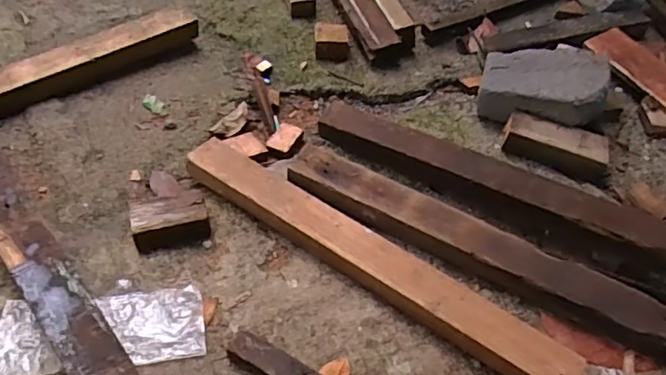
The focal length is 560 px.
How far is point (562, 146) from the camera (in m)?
0.867
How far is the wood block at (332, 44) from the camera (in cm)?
104.9
